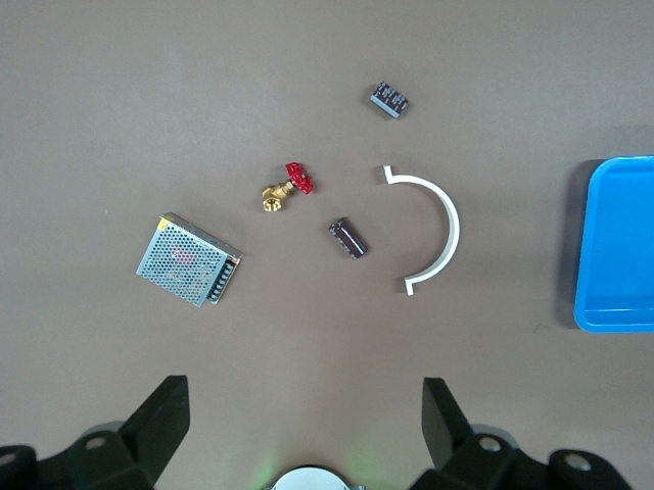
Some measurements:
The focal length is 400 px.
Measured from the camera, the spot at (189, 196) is 60.0 cm away.
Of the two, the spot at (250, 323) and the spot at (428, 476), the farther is the spot at (250, 323).
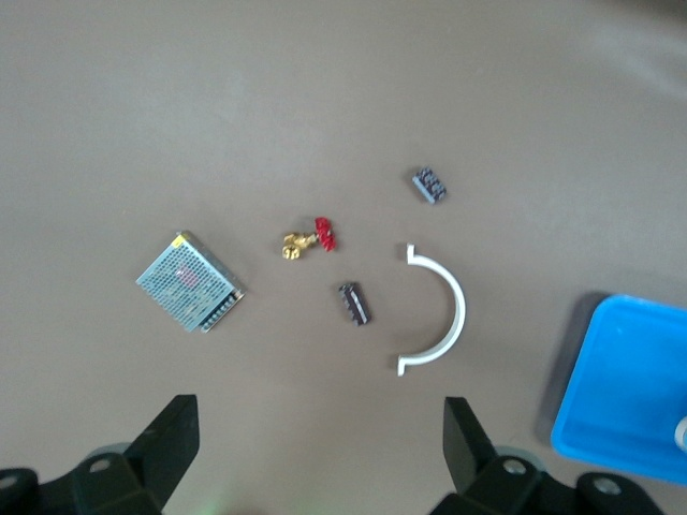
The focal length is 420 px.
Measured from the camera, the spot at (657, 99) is 58.2 cm away.
